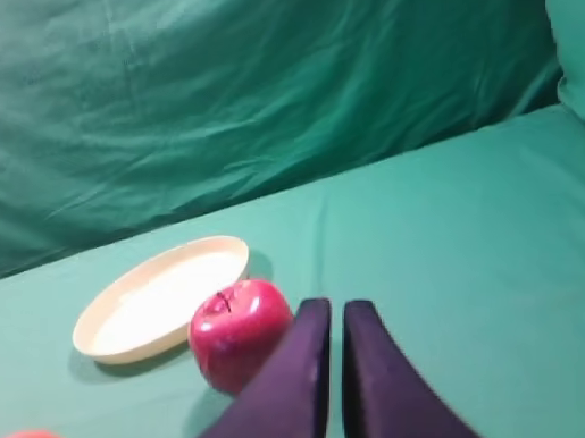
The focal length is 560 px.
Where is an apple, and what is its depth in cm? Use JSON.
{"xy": [237, 327], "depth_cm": 37.9}
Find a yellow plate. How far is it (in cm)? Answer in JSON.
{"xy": [136, 319], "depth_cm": 57.8}
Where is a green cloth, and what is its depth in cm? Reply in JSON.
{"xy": [520, 249], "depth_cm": 45.4}
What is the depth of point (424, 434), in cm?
7.1
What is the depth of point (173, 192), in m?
0.809
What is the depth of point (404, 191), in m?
0.624
